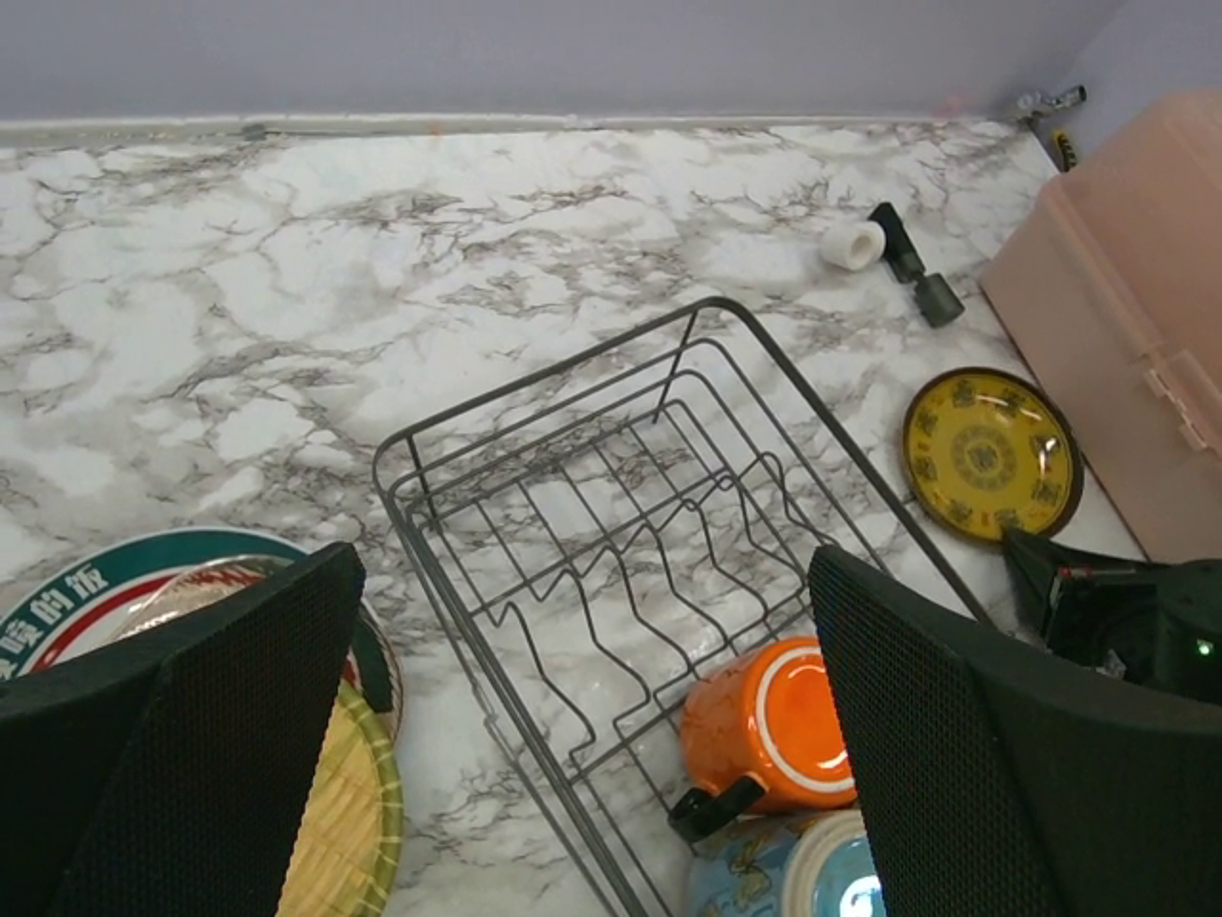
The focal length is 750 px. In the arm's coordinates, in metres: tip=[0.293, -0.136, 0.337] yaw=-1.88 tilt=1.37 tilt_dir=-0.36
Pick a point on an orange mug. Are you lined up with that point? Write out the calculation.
Orange mug: at (783, 726)
Spot straight below the gripper: (477, 758)
Gap right in the picture ≈ 0.140 m
Gap up in the picture ≈ 0.006 m
Picture right, in the arm's axes = (cos(yaw), sin(yaw)) = (cos(-1.88), sin(-1.88)) = (-0.304, -0.953)
Picture up, in the arm's axes = (-sin(yaw), cos(yaw)) = (0.953, -0.304)
Move = gap right × picture right + gap up × picture up = 0.140 × (-0.304, -0.953) + 0.006 × (0.953, -0.304) = (-0.037, -0.135) m
New position = tip + move = (0.293, -0.136) + (-0.037, -0.135) = (0.256, -0.271) m
Length of the move = √((-0.037)² + (-0.135)²) = 0.140 m
Lined up (within 0.02 m)? 0.140 ≥ 0.02, so no
